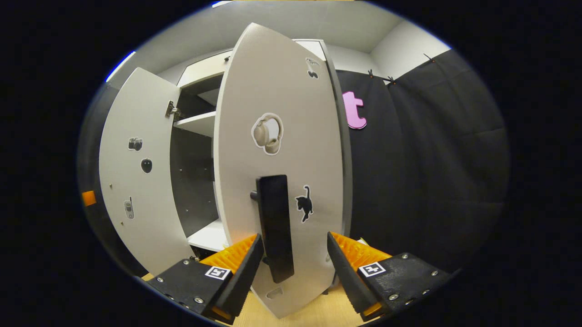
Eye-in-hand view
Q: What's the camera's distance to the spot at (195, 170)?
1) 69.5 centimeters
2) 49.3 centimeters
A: 2) 49.3 centimeters
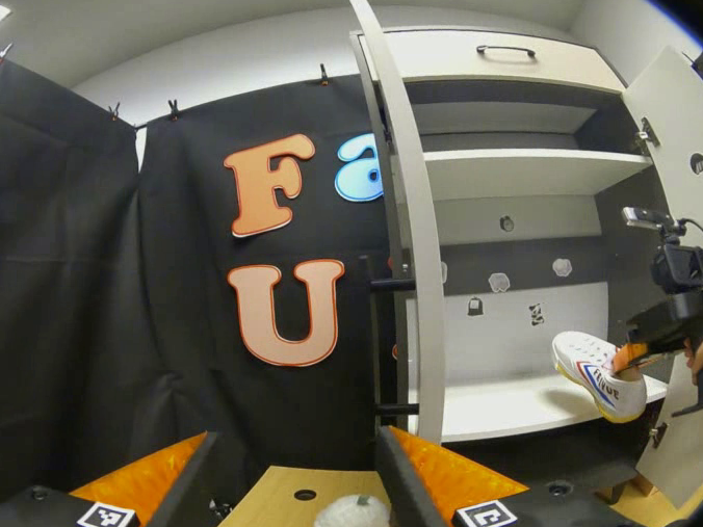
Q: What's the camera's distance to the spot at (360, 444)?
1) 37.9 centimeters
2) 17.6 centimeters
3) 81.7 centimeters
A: 3) 81.7 centimeters
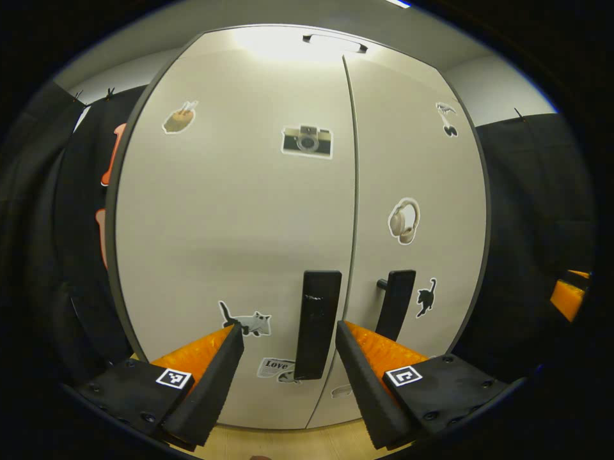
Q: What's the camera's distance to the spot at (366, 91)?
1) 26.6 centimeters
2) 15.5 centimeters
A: 1) 26.6 centimeters
